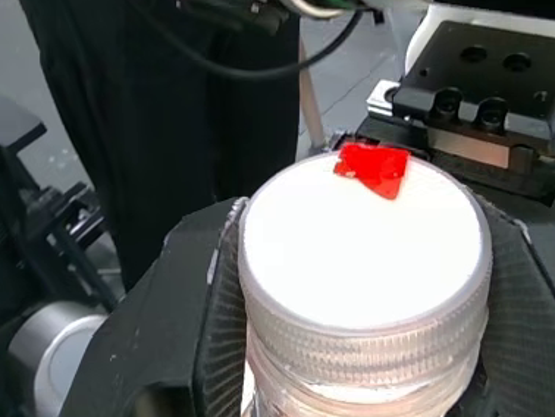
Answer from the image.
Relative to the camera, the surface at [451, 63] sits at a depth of 12.8 centimetres.
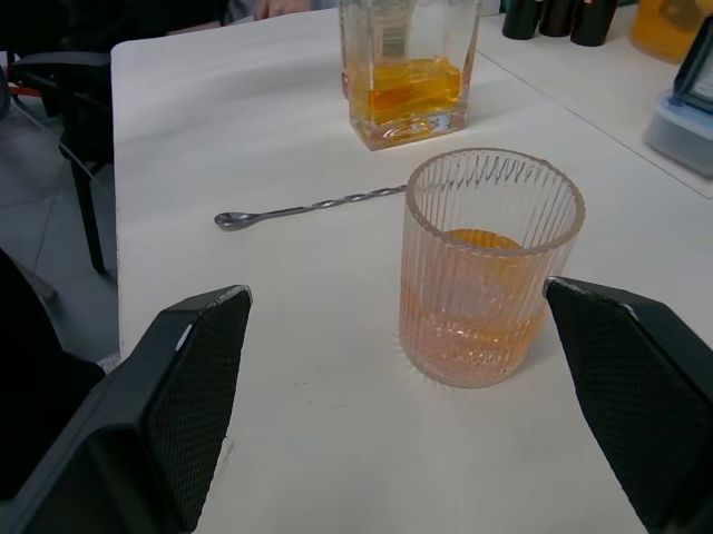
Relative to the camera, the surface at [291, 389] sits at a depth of 22.2 centimetres.
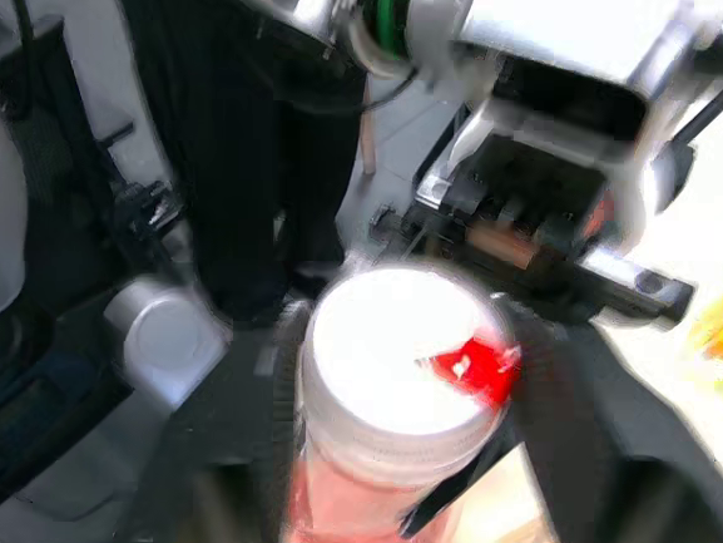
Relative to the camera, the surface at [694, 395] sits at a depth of 30.5 centimetres.
